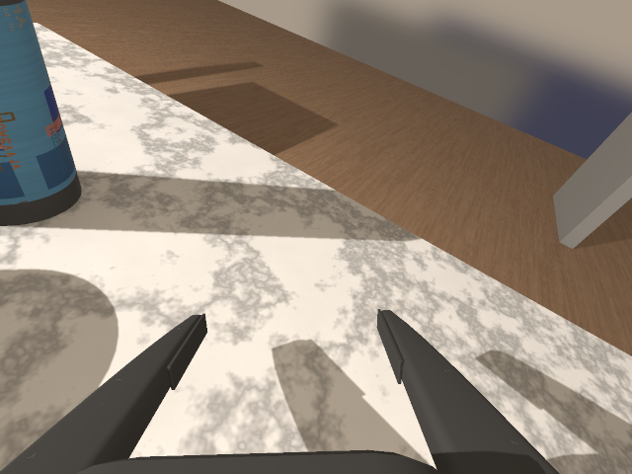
From the camera's point of view, how much farther is pixel column 366, row 158 than pixel column 0, row 203? [inches]
Answer: 74.0 inches
closer one? pixel column 501, row 259 / pixel column 15, row 94
Answer: Pixel column 15, row 94
Estimate the camera's range to pixel column 200, row 245. [inches]
Answer: 7.9 inches
i need the depth for pixel column 123, row 203
[inches]
Answer: 8.2 inches
In this picture, how far from the camera is pixel column 292, row 98? [inches]
Answer: 99.2 inches
